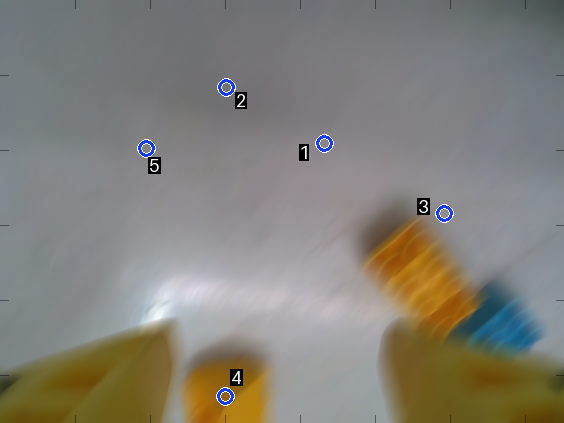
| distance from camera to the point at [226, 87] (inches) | 6.1 |
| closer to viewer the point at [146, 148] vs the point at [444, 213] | point at [146, 148] |
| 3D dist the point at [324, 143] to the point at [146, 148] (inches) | 3.3 |
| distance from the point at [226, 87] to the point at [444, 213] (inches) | 5.1 |
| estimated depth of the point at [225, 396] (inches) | 6.6 |
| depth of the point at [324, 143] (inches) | 6.6 |
